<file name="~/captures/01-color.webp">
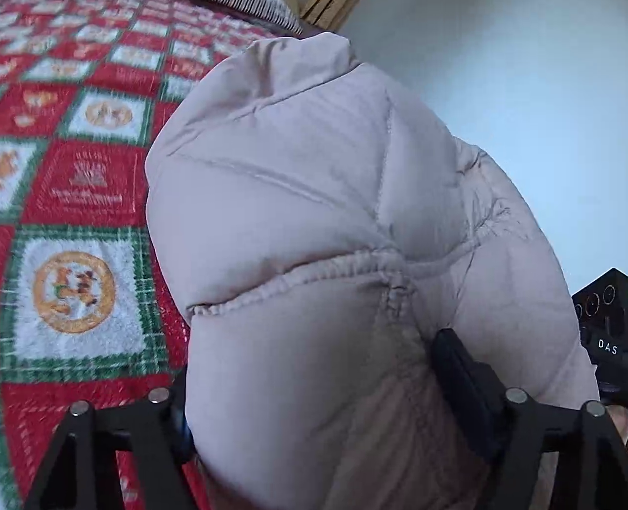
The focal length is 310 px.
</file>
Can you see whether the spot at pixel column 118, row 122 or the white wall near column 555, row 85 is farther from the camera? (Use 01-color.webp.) The white wall near column 555, row 85.
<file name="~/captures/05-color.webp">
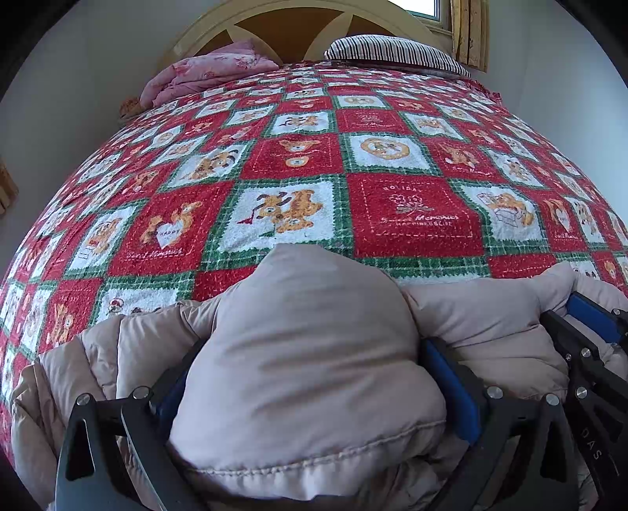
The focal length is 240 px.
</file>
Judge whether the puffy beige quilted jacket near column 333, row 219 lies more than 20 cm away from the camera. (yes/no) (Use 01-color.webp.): No.
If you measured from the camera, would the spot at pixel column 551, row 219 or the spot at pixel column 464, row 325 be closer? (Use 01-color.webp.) The spot at pixel column 464, row 325.
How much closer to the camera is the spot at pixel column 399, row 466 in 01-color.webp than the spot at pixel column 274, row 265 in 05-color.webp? 3.5 cm.
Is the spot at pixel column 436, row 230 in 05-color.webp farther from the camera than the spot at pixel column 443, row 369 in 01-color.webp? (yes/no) Yes.
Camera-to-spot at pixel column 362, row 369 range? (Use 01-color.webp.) 7.9 cm.
